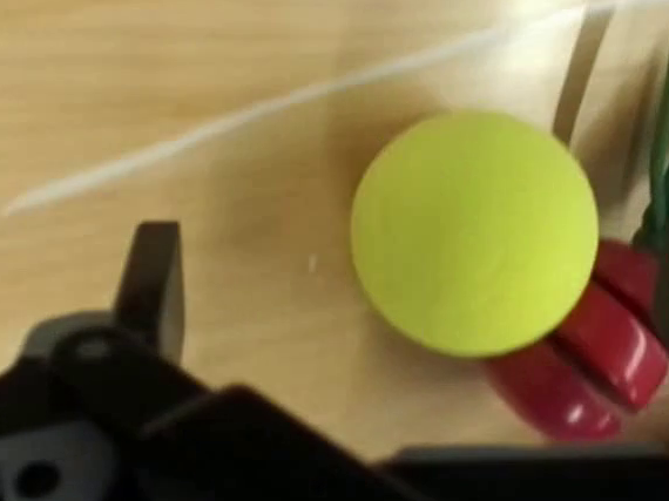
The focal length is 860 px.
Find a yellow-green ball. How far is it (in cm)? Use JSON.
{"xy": [474, 209], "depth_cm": 19.0}
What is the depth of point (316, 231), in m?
0.23
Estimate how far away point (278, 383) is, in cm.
24.5
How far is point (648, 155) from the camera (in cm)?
26.0
